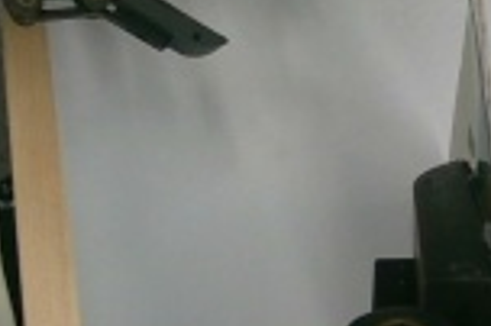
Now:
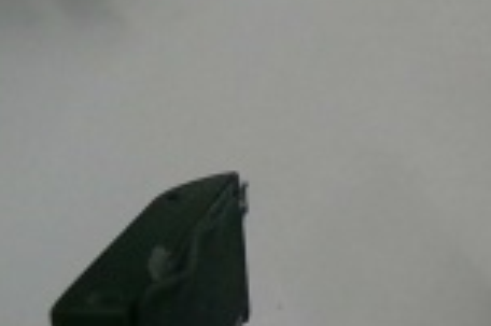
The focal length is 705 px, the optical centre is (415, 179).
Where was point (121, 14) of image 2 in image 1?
[236, 140]
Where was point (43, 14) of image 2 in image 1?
[184, 118]
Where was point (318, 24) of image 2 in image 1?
[365, 206]
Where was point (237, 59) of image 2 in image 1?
[303, 216]
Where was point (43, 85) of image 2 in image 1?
[173, 185]
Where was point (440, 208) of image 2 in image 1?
out of view
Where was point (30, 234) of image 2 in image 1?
[145, 304]
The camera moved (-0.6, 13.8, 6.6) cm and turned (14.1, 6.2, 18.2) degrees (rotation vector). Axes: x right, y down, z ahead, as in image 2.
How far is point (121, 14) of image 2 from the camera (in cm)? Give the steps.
Same point in image 1: (236, 140)
Lens distortion: small
Without the rotation = (236, 140) rotated by (-14.1, -6.2, -18.2) degrees = (172, 389)
Parallax in y = 389 - 14 = 375 px
Pixels from centre = 389 - 179 = 210 px
Depth = (focal length × move down - pixels from centre × move ahead) / parallax = (705 × 13.8 - 210 × 6.6) / 375 = (9729 - 1386) / 375 = 8343 / 375 = 22.2 cm
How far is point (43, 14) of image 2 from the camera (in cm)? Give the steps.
Same point in image 1: (184, 118)
Lens distortion: small
Without the rotation = (184, 118) rotated by (-14.1, -6.2, -18.2) degrees = (111, 385)
Parallax in y = 385 - 14 = 371 px
Pixels from centre = 385 - 179 = 206 px
Depth = (focal length × move down - pixels from centre × move ahead) / parallax = (705 × 13.8 - 206 × 6.6) / 371 = (9729 - 1359.6) / 371 = 8369.4 / 371 = 22.6 cm
